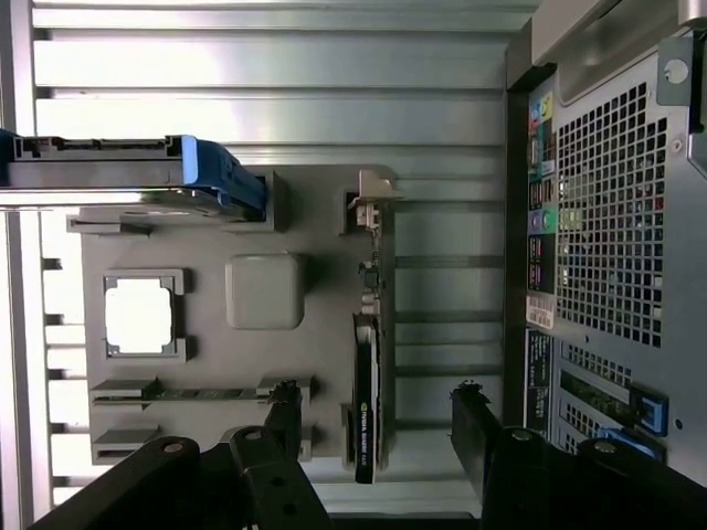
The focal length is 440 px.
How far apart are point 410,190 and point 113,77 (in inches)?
8.84

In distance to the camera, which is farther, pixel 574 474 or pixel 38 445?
pixel 38 445

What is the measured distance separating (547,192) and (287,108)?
0.599 feet

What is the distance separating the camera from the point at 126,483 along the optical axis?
84 mm

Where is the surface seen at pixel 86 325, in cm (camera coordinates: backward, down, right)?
(-30.2, 3.8, -18.6)

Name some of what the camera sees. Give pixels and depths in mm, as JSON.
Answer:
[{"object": "grey parts tray", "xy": [320, 330], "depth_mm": 309}, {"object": "gpu", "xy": [369, 381], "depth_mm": 234}]

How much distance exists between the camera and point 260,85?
0.998 feet

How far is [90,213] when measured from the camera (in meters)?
0.259

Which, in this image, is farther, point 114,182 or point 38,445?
point 38,445

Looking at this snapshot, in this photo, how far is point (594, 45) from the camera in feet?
0.748

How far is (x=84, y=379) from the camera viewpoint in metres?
0.315

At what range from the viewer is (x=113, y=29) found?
302mm

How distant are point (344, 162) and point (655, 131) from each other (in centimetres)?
18.5

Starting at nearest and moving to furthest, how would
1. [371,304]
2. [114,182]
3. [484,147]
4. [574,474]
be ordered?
1. [574,474]
2. [114,182]
3. [371,304]
4. [484,147]

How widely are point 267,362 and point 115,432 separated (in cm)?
11.7

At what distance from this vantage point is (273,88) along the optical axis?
304 mm

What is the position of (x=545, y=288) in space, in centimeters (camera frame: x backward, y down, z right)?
(-27.2, 1.1, 12.1)

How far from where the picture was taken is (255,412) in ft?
1.003
